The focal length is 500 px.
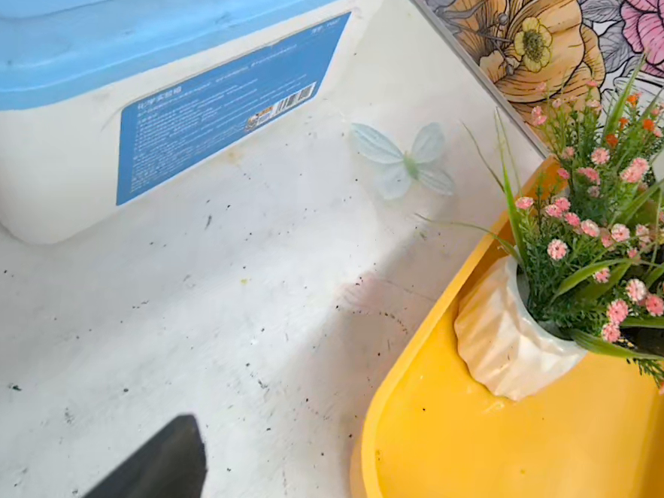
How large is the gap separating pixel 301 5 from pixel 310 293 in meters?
0.20

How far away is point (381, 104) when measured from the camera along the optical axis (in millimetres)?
515

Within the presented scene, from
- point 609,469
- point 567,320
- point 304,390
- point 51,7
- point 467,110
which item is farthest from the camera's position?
point 467,110

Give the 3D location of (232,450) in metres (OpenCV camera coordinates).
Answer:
(-0.053, 0.107, 0.346)

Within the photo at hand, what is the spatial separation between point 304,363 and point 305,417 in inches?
1.26

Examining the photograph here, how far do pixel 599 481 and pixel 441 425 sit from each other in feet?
0.46

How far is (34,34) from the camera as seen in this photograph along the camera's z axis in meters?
0.22

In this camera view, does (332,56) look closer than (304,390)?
No

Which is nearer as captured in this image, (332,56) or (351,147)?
(332,56)

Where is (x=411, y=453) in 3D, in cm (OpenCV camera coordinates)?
(5.7, 12.8, 36.7)

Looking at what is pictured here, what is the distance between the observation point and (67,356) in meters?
0.35

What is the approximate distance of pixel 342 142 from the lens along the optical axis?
476 millimetres

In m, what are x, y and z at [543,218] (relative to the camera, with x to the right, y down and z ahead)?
(0.141, -0.018, 0.322)

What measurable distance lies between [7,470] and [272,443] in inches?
4.98

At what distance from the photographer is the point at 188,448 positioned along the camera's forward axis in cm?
10.1

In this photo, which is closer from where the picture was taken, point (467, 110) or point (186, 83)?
point (186, 83)

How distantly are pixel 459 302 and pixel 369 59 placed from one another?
0.28 meters

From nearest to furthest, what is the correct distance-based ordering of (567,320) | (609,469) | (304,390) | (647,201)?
(647,201)
(567,320)
(304,390)
(609,469)

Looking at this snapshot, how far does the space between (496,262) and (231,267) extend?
192 mm

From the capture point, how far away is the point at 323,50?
398 mm

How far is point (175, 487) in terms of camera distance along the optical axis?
98 mm

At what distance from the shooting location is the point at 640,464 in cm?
40.8

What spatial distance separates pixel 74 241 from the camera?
14.91 inches
